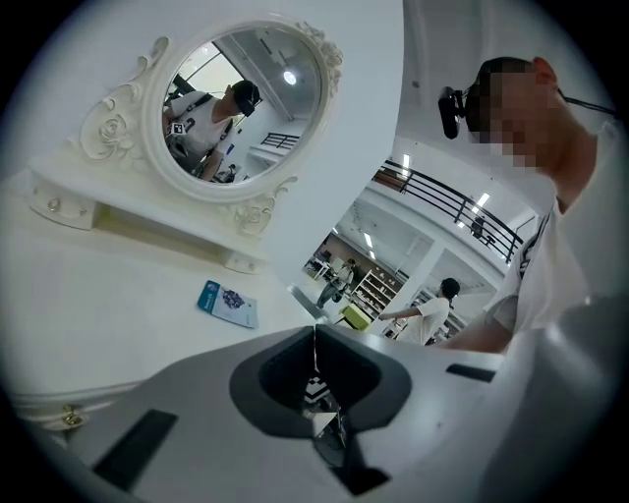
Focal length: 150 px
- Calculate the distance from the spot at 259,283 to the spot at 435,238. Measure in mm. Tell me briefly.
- Best guess: 2908 mm.
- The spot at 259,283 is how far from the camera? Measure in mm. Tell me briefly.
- Depth: 532 mm.
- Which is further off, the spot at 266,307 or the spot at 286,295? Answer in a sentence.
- That would be the spot at 286,295.
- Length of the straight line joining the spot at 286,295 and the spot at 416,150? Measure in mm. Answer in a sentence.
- The distance is about 5217 mm.
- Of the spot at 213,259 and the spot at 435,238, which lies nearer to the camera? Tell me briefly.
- The spot at 213,259, I think.
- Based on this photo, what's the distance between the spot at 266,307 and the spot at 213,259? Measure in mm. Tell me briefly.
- Estimated: 234 mm.
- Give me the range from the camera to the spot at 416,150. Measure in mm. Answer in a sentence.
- That's 3341 mm.
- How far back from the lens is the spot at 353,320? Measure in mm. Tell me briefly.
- Estimated at 3165 mm.
